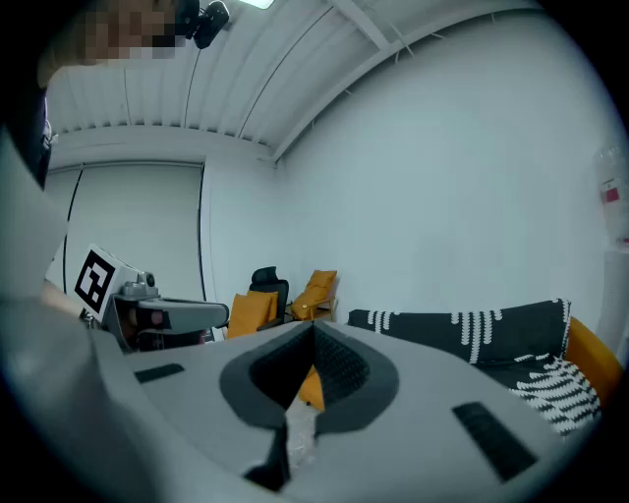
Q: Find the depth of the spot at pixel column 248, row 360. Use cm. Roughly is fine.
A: 5 cm
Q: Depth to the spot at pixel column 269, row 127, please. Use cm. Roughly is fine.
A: 151 cm
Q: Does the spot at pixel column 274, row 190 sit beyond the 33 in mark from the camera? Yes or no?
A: yes
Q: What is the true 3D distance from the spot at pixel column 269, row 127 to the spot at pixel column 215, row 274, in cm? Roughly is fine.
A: 183 cm
